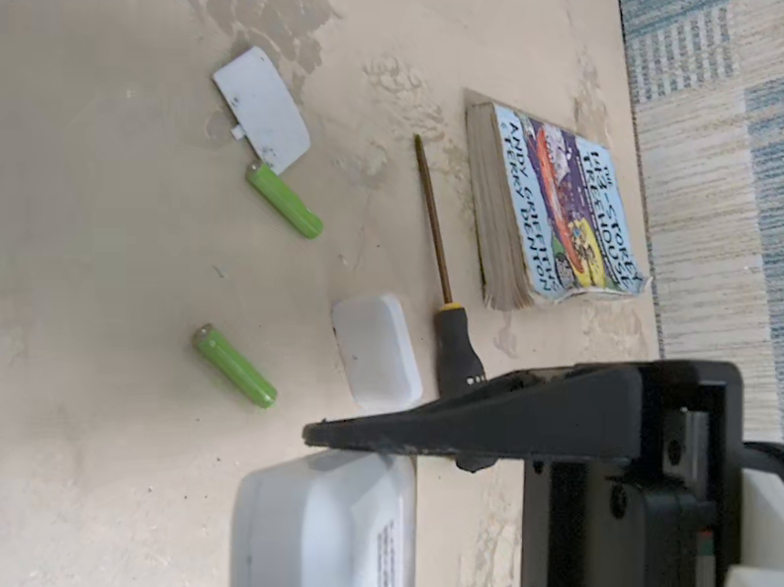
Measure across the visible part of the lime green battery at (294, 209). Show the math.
Actual size ≈ 4.1 cm
Edges: (253, 168), (318, 233)
Size in the image = √((318 − 253)² + (233 − 168)²) = 92 px
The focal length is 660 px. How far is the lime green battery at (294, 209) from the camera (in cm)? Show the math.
Depth = focal length × actual size ÷ size in the image = 660 × 4.1 ÷ 92 = 29.4 cm
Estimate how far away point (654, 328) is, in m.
0.713
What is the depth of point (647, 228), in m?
0.756
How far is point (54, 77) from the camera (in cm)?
23.9
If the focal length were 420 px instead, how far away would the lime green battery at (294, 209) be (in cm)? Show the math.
Depth = focal length × actual size ÷ size in the image = 420 × 4.1 ÷ 92 = 18.7 cm
